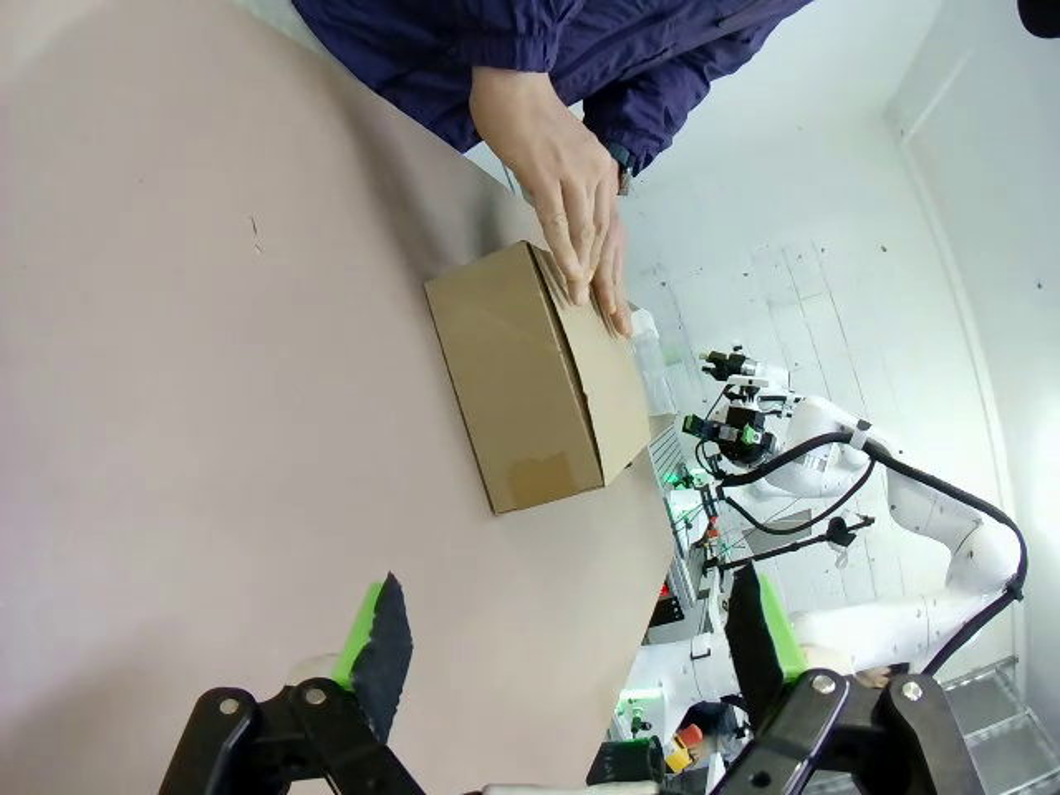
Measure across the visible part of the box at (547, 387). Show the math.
Real size ≈ 17.3 cm
Edge pixels: (505, 249), (580, 491)
Apparent size = sqrt((580 - 505)^2 + (491 - 249)^2) = 253 px
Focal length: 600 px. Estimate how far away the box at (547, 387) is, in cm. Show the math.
Depth = focal length * real size / apparent size = 600 * 17.3 / 253 = 41.0 cm
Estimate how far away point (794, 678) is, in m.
0.098
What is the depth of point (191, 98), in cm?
24.4
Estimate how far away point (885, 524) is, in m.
3.046
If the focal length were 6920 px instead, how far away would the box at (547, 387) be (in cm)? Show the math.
Depth = focal length * real size / apparent size = 6920 * 17.3 / 253 = 473.2 cm
